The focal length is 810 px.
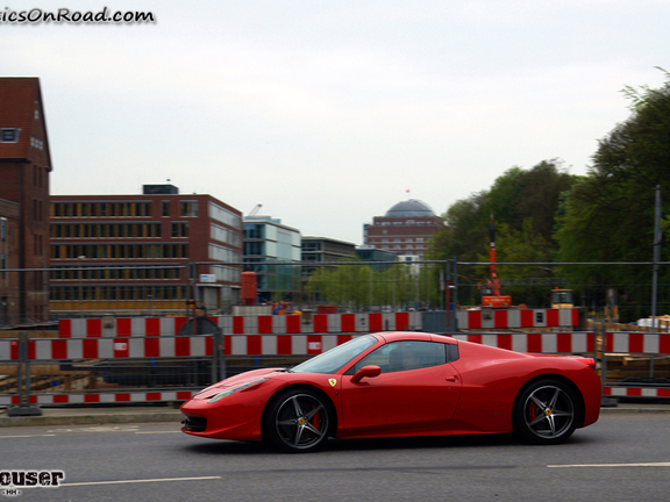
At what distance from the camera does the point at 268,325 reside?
13.1m

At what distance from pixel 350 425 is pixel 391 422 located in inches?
15.8

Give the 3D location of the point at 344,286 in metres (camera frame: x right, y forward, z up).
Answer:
(0.16, 13.41, -0.58)

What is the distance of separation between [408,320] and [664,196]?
3323 centimetres

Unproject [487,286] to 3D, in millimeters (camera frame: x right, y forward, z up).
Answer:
(2402, 12818, -558)

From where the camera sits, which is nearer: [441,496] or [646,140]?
[441,496]

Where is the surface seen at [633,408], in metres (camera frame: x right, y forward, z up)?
(4.26, 11.66, -2.25)

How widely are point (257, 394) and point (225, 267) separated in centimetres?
543

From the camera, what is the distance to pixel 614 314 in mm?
13446

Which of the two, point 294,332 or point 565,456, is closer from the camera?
point 565,456

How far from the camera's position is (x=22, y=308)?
12257mm

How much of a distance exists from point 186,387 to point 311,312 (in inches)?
104

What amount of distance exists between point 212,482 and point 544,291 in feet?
26.1

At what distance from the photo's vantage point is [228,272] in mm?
13368

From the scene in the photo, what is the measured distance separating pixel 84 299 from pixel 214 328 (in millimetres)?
2334

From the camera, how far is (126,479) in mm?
6661

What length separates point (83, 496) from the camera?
238 inches

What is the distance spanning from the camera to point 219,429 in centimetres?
767

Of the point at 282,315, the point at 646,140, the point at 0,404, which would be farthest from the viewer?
the point at 646,140

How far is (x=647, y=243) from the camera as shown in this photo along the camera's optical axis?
42.2m

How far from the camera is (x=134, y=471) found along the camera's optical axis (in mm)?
7021

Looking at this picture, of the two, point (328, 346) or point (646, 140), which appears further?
point (646, 140)

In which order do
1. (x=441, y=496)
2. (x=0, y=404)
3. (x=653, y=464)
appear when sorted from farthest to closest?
(x=0, y=404)
(x=653, y=464)
(x=441, y=496)
